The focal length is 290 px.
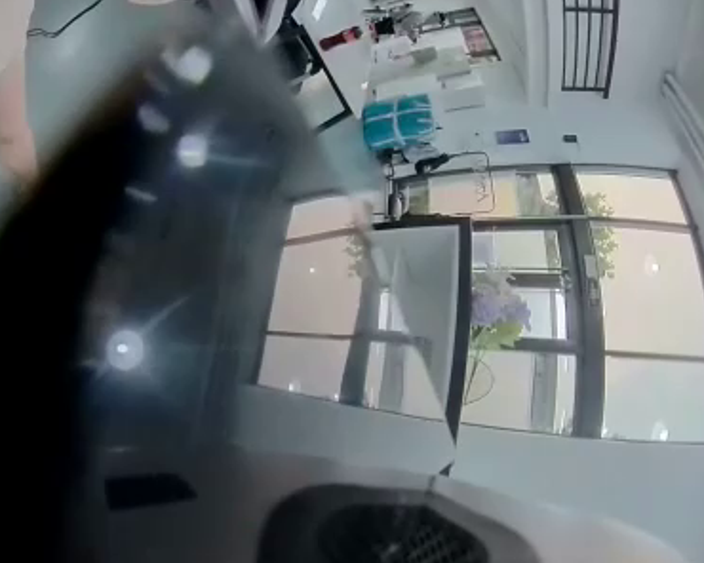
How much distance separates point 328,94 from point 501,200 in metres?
2.562

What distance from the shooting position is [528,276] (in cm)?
331.2

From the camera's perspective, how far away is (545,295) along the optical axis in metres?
3.161

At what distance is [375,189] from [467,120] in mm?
1865

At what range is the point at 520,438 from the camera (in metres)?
2.536

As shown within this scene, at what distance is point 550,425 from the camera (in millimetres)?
2634

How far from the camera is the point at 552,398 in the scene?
8.987ft

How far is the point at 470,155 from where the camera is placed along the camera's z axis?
3.954 meters

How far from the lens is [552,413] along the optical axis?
267.7cm

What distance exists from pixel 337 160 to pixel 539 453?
3.659 metres

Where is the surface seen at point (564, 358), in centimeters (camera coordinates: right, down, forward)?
(239.7, 76.4, 284.3)

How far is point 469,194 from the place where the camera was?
398.0cm

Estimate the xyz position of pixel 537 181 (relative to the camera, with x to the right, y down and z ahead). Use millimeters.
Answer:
(2546, -1412, 3692)

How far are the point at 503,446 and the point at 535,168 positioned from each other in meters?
3.591

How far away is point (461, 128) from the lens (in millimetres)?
4148

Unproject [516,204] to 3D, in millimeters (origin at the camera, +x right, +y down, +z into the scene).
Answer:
(2190, -1059, 3682)

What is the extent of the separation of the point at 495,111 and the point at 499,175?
109.6cm
